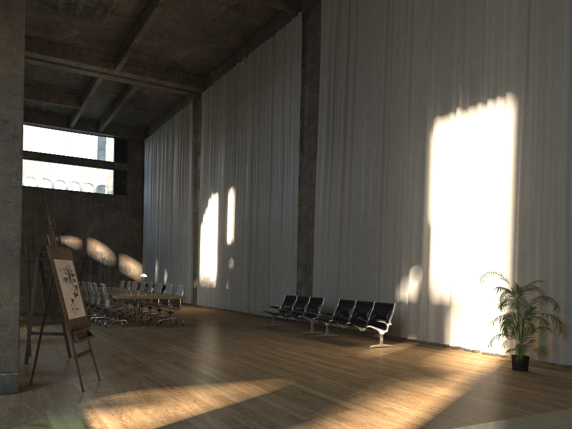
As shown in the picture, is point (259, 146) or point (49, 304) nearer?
point (49, 304)

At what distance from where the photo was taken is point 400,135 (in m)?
11.3

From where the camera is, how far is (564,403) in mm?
5330

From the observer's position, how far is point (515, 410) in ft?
16.3

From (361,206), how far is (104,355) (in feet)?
22.2

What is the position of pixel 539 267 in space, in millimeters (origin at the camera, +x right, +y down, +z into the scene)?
(3954, 824, 8121)

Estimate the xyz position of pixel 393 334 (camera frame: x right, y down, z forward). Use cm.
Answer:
(228, 252, 1079)

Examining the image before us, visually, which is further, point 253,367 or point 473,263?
point 473,263

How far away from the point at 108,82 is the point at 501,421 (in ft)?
74.4

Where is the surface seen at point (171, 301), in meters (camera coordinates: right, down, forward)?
(-5.46, 4.10, 24.42)

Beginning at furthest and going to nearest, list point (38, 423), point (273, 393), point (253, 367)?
point (253, 367) > point (273, 393) > point (38, 423)

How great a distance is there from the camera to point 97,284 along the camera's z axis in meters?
28.0

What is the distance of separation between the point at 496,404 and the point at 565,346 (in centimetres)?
310

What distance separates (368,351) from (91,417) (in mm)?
5654

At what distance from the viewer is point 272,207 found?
1599 centimetres

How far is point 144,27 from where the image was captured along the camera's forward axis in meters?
16.9

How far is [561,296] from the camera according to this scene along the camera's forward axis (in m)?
7.78

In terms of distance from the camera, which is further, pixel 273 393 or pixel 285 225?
pixel 285 225

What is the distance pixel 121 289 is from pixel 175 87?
31.2 ft

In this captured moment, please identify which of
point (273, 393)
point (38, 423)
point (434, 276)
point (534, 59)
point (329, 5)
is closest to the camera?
point (38, 423)

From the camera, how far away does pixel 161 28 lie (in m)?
18.1

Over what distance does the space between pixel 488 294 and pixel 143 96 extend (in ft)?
64.9

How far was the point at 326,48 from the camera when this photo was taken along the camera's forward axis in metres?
14.1
